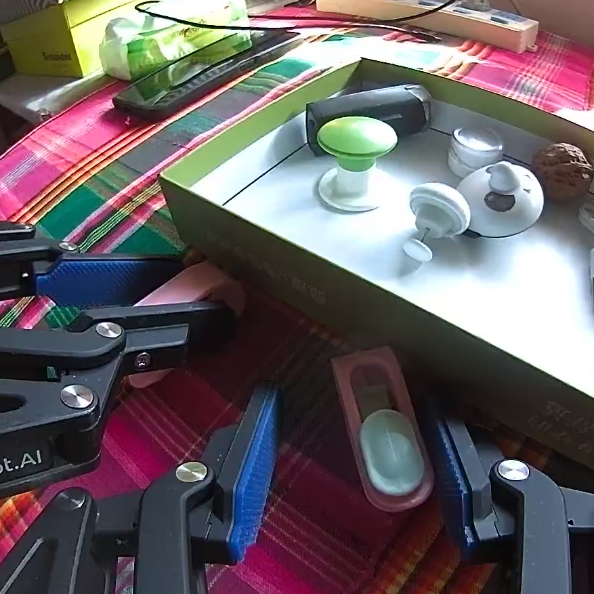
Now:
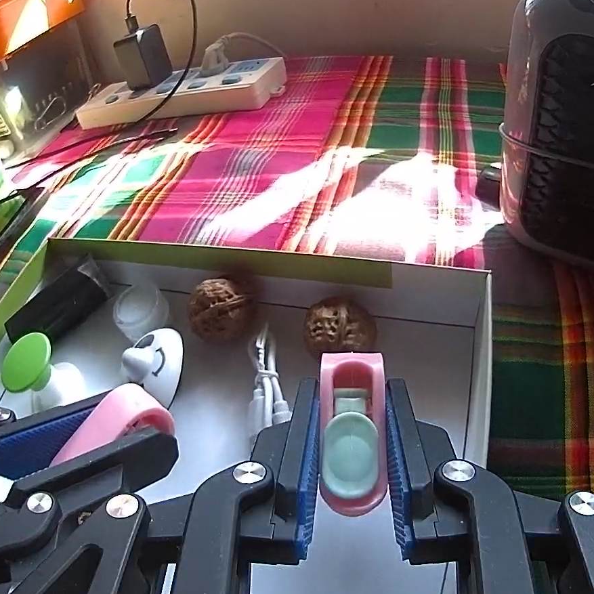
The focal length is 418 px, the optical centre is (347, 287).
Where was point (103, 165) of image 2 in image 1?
[361, 40]
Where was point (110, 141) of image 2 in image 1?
[358, 26]
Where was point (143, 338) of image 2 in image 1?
[500, 164]
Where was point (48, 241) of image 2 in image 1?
[356, 62]
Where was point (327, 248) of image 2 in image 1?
out of view
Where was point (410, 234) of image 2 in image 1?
out of view
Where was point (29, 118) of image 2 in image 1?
out of view
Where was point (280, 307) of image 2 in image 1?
out of view
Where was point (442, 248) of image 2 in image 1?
out of view
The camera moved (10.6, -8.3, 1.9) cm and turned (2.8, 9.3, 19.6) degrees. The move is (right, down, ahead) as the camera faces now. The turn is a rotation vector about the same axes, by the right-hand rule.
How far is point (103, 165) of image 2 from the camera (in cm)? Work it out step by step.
In image 1: (361, 40)
Lens distortion: too large to triangulate
Depth: about 31.9 cm
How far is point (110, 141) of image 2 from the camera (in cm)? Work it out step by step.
In image 1: (358, 26)
Lens distortion: too large to triangulate
Depth: about 35.8 cm
